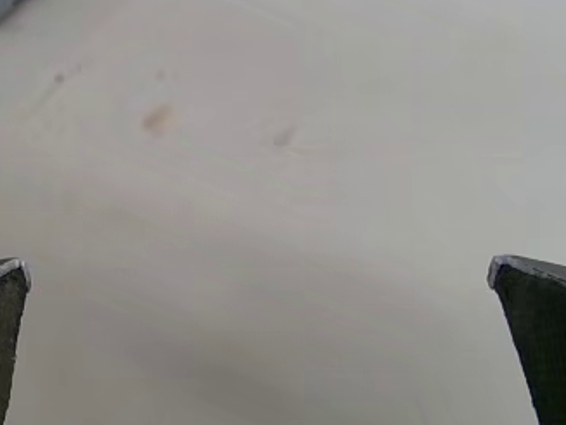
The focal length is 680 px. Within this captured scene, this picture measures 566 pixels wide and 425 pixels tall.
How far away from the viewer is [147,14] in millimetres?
283

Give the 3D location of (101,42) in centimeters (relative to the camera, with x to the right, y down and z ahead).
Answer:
(-7.3, -6.8, 26.6)

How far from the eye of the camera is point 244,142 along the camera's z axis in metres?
0.23

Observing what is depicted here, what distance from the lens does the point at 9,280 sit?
0.09 m

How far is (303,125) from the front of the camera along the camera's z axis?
0.24 meters

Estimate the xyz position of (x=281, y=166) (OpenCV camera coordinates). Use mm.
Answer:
(-1, -15, 222)

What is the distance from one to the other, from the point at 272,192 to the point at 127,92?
72mm

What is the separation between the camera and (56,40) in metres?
0.27

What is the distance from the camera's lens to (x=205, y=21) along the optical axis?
0.926 ft

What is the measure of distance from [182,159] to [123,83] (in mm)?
48

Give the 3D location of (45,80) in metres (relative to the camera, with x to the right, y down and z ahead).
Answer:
(-0.088, -0.050, 0.246)

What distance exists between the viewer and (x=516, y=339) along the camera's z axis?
0.10 metres

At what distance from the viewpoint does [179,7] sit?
28.9cm

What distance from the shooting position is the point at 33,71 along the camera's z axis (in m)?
0.25
